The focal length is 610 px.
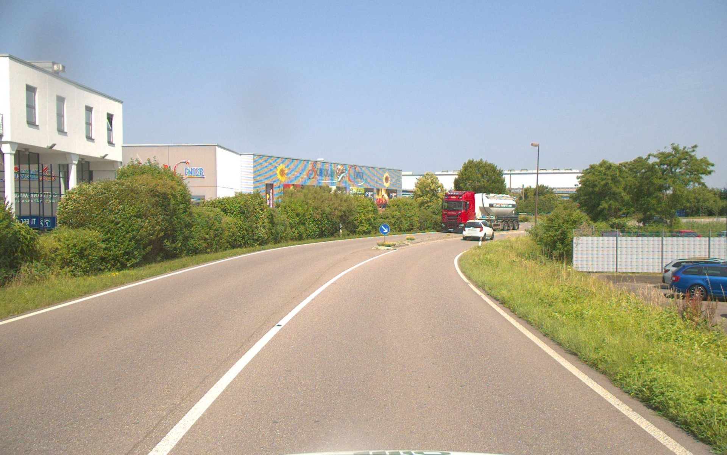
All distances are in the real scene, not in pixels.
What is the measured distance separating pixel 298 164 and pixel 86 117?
917 inches

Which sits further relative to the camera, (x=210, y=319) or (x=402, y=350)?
(x=210, y=319)

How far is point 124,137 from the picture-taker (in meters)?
48.3

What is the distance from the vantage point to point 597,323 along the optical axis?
27.8 ft

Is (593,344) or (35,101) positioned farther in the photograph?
(35,101)

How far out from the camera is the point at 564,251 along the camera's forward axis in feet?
126

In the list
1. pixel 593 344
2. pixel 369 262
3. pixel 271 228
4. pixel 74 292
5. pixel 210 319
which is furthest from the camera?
pixel 271 228

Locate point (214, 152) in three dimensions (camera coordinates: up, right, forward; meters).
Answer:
(5.34, -12.13, 47.93)

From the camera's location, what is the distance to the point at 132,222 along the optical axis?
1739 centimetres

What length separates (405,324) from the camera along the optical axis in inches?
378

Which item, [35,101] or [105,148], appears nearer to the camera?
[35,101]

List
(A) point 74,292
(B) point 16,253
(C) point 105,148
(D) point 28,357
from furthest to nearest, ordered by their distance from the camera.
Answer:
(C) point 105,148 > (B) point 16,253 > (A) point 74,292 > (D) point 28,357

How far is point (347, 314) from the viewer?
34.6 feet

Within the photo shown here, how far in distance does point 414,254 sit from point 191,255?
36.8 feet

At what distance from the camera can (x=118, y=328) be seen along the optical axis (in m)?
8.60

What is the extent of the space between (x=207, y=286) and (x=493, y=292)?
652cm

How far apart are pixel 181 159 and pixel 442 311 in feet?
134

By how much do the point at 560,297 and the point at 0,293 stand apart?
10456 mm

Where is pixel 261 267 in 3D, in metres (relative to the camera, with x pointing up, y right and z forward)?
(-1.34, -3.53, 19.92)

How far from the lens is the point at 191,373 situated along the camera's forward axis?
20.2 feet

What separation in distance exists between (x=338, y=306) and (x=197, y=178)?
3918 centimetres

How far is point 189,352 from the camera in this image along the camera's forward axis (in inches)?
282

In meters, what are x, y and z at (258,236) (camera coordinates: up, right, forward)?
(-0.63, -5.63, 31.12)
